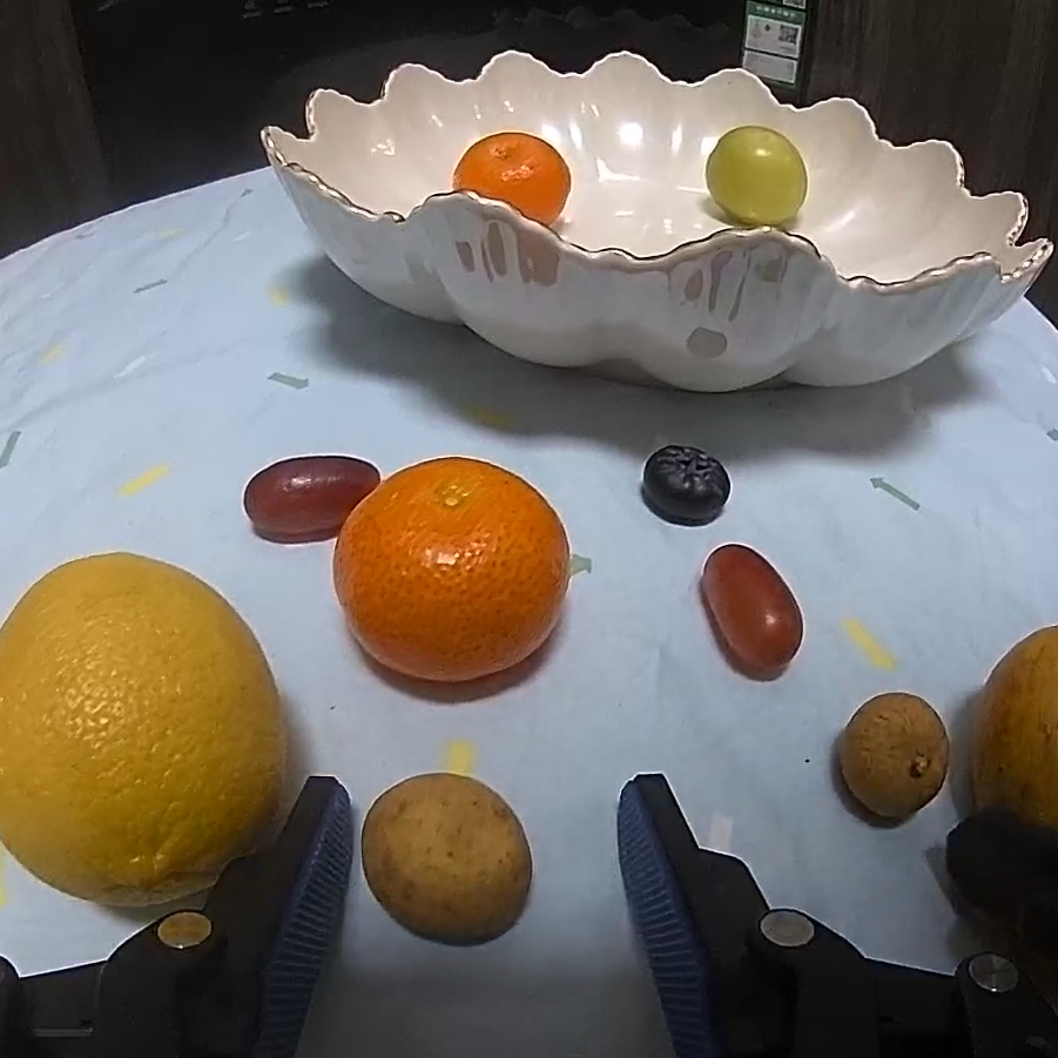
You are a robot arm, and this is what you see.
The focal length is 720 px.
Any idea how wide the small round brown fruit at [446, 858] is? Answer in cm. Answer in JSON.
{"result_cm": 2.5}
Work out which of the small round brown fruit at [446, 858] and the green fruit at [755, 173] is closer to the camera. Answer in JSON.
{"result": "small round brown fruit"}
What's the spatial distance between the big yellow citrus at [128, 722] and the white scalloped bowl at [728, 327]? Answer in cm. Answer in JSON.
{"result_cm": 14.4}
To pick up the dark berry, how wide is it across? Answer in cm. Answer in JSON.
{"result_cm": 2.2}
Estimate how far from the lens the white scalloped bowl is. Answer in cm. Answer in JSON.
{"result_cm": 14.9}
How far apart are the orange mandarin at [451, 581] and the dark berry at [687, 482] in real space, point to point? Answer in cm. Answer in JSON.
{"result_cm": 7.4}
